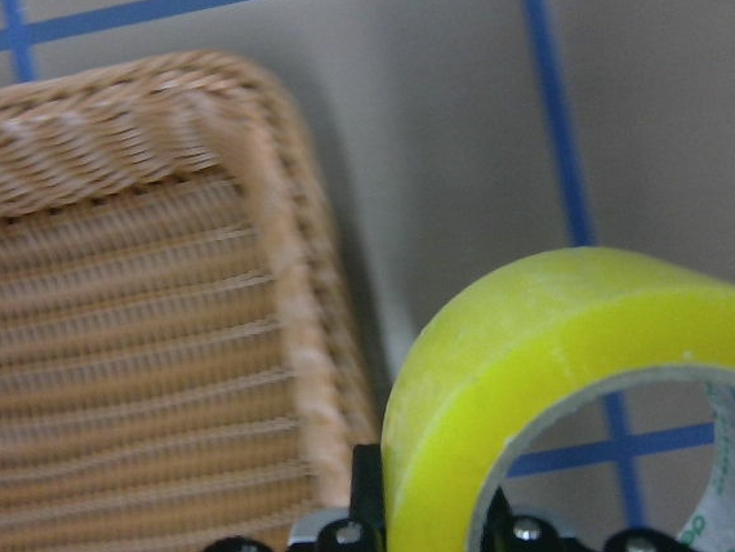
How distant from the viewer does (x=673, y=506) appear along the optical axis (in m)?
0.278

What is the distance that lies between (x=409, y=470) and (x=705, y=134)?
0.768 ft

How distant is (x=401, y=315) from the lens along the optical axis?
278 millimetres

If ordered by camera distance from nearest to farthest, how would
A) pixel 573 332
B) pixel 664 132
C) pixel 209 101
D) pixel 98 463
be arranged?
1. pixel 573 332
2. pixel 209 101
3. pixel 664 132
4. pixel 98 463

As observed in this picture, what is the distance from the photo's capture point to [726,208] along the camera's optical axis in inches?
10.54

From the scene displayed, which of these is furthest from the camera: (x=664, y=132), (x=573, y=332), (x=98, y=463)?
(x=98, y=463)

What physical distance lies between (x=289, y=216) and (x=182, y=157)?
71mm

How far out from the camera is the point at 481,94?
0.886 feet

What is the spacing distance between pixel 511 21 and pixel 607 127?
6.5 centimetres

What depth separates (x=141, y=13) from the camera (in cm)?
27.7

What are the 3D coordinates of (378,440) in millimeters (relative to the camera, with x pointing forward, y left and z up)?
(239, -4, -66)

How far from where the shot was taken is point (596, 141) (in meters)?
0.269

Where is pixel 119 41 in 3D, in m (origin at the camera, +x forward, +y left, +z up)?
(0.277, 0.115, 0.109)

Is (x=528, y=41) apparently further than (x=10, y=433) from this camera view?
No

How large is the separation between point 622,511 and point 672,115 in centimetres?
18.4

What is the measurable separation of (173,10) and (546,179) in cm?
18.9

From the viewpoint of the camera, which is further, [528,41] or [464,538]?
[528,41]

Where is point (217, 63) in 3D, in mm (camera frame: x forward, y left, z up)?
(227, 57, 81)

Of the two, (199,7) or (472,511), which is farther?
(199,7)

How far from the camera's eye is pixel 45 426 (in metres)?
0.288

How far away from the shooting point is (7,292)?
0.285 metres

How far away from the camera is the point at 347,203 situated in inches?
10.87
